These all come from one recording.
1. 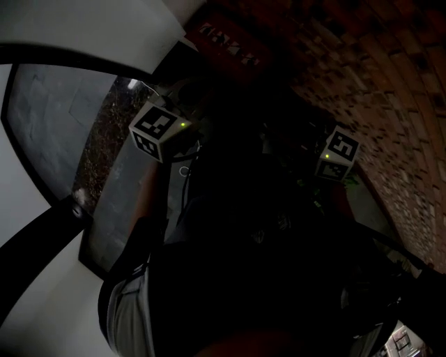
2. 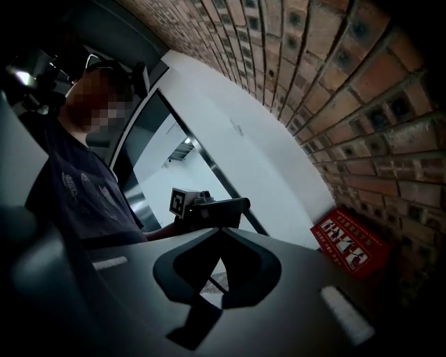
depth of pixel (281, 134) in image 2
0.51 m
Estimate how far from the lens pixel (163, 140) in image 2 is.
1.96 m
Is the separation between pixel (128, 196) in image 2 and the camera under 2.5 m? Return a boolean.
true
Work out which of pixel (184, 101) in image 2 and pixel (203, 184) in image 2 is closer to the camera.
pixel (184, 101) in image 2
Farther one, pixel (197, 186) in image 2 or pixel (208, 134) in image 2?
pixel (197, 186) in image 2
